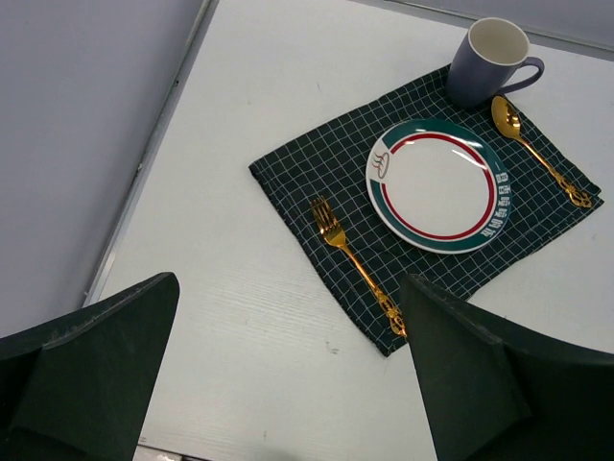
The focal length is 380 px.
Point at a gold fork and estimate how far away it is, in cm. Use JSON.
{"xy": [331, 230], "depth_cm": 48.3}
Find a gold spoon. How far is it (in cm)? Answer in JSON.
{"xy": [506, 119], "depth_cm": 54.0}
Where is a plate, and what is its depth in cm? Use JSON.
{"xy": [437, 184], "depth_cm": 51.1}
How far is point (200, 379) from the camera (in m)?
0.420
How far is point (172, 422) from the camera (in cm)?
40.4
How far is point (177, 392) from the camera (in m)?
0.414
